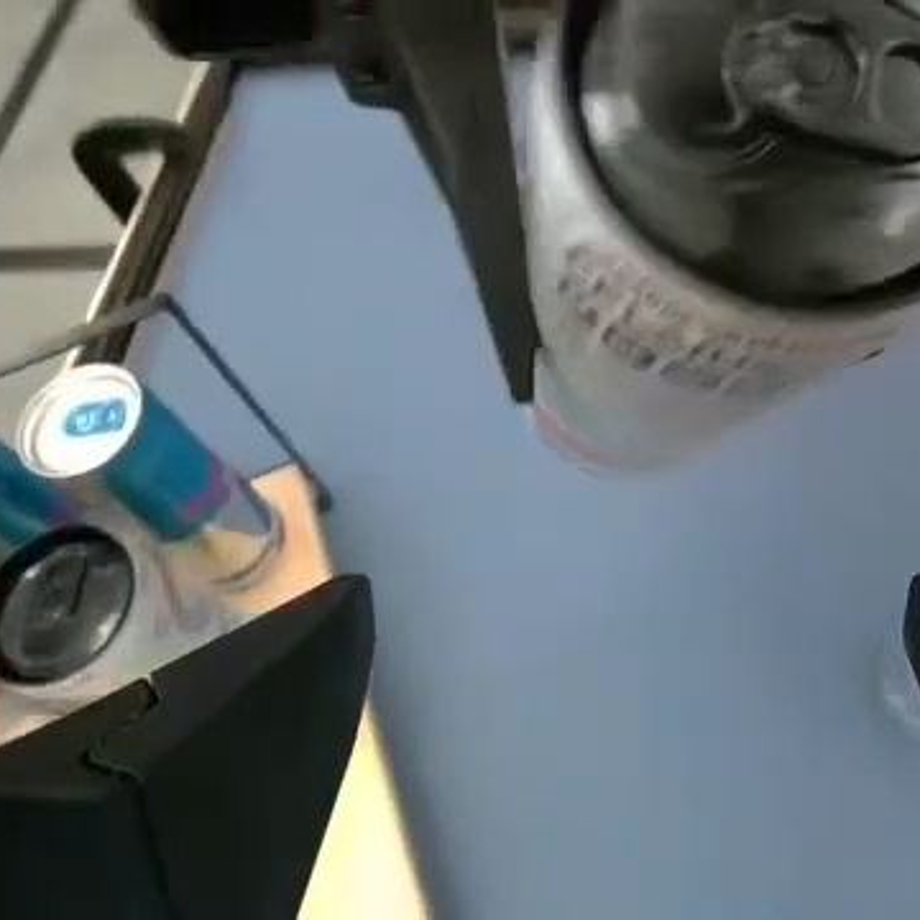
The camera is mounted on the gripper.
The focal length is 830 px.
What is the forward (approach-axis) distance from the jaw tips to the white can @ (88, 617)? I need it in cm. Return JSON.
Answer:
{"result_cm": 13.8}
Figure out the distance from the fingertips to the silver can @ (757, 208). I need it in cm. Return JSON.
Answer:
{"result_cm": 5.2}
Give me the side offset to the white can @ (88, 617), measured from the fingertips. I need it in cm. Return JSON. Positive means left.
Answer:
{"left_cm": 16.7}
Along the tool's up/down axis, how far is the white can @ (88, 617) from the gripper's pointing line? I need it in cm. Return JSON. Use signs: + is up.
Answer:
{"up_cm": -8.2}
